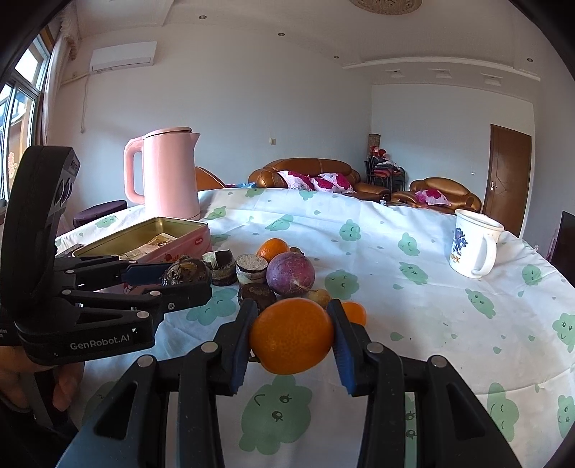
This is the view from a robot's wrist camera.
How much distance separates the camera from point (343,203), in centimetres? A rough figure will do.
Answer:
About 46 cm from the camera.
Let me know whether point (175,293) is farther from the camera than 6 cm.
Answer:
yes
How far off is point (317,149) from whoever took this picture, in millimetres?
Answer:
About 3378 mm from the camera.
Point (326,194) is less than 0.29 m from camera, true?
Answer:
no
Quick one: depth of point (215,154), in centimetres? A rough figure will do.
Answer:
Roughly 243 cm from the viewpoint.
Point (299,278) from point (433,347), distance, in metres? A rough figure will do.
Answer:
Looks like 0.15 m.
